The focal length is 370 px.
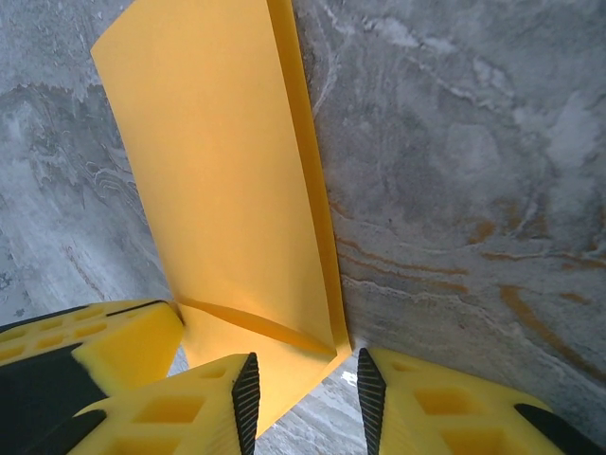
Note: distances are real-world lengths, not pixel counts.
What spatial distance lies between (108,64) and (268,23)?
87 millimetres

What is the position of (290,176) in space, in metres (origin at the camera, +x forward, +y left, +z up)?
(0.087, 0.003, 0.012)

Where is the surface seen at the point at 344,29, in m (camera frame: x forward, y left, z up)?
(0.069, -0.007, 0.037)

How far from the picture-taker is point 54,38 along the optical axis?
163 millimetres

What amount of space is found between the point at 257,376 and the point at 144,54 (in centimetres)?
10.2

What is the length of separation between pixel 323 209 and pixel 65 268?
29.7 centimetres

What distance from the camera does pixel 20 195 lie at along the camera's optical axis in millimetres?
333

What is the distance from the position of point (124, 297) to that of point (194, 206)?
5.01 inches

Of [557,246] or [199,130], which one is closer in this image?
[557,246]

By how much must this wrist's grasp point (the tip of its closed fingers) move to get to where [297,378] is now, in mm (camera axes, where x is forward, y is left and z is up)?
(16, 3, -9)

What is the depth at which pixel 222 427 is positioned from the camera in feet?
0.209

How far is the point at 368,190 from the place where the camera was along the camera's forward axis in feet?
0.252

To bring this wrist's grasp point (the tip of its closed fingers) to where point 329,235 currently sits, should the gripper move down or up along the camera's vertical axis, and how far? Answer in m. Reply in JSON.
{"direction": "up", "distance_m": 0.034}

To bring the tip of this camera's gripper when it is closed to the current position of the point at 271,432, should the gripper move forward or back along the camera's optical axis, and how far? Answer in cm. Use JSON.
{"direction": "forward", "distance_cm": 5.1}

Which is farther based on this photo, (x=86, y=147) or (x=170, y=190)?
(x=86, y=147)

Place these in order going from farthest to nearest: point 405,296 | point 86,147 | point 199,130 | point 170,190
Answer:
1. point 86,147
2. point 170,190
3. point 199,130
4. point 405,296

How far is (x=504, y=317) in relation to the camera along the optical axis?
6.6 centimetres

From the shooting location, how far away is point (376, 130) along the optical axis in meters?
0.071

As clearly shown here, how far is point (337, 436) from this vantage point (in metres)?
0.114

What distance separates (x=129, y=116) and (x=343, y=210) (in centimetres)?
9.6

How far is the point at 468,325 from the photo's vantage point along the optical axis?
7.1cm

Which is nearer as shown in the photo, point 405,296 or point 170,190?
point 405,296

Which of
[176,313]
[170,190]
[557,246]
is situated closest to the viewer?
[557,246]

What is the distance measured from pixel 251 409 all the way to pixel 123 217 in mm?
123

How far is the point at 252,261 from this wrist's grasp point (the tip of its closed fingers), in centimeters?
3.4

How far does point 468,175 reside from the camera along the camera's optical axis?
62 mm

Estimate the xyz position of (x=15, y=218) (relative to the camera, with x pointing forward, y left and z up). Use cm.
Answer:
(38.9, 30.7, 1.0)
